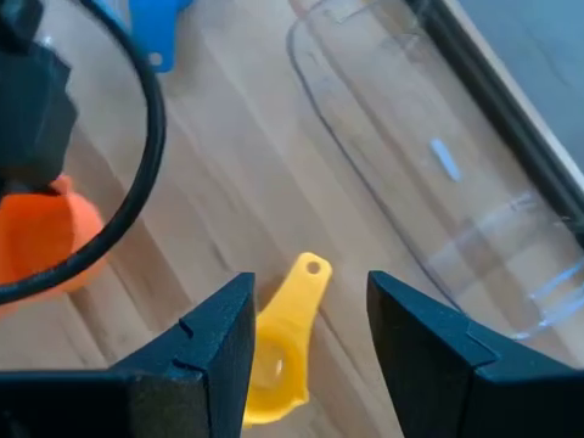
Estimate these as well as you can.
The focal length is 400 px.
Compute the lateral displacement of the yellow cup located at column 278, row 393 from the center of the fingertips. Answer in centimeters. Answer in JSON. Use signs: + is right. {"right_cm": -1.2}
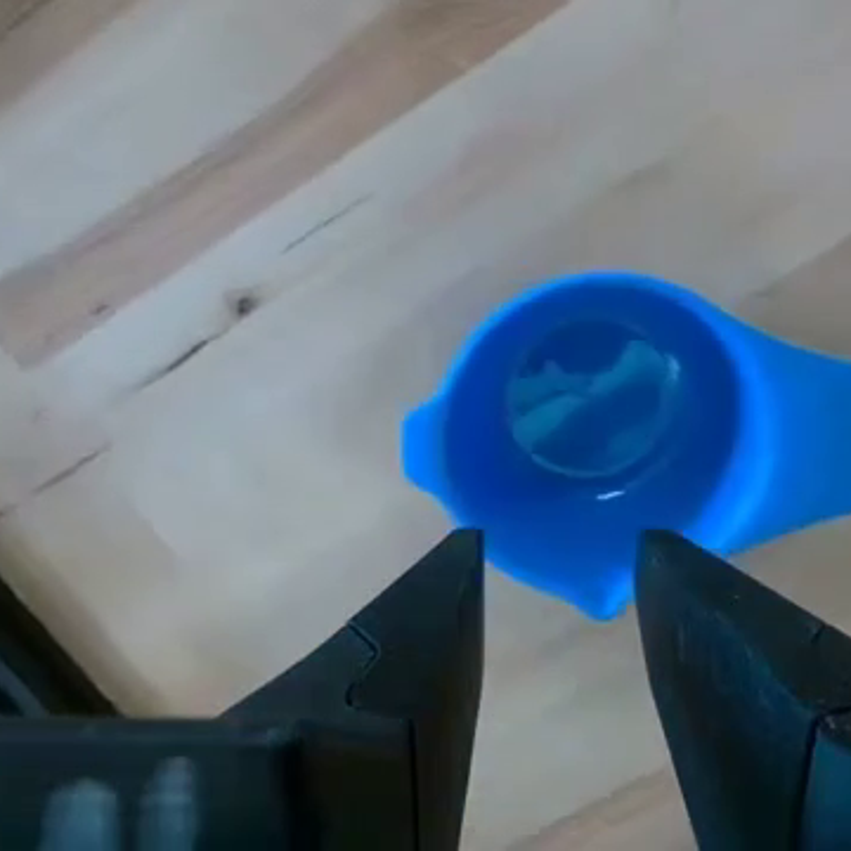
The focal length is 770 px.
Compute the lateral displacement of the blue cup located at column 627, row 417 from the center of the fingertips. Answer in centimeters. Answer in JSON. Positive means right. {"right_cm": 2.5}
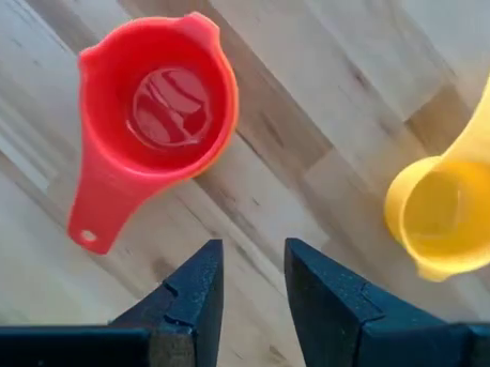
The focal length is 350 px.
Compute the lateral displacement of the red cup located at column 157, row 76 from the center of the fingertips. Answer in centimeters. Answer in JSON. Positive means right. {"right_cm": -5.3}
